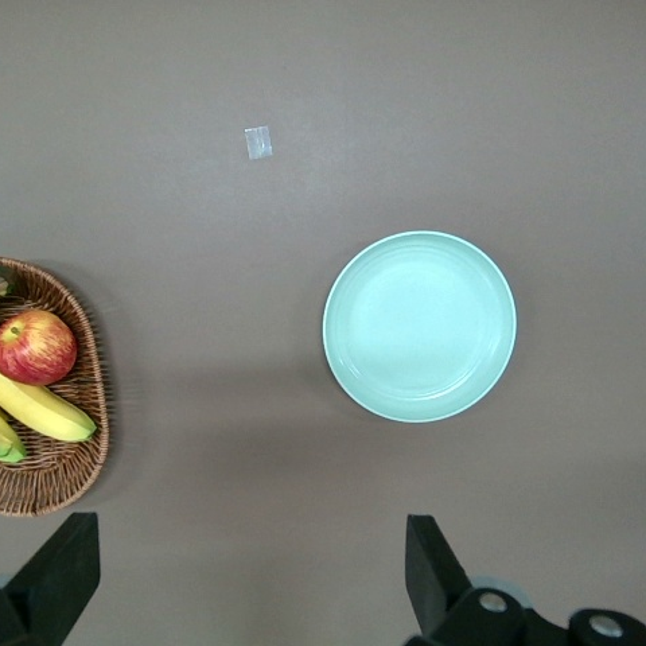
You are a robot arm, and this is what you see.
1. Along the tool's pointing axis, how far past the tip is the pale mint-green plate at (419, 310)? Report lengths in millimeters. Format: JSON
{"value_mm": 390}
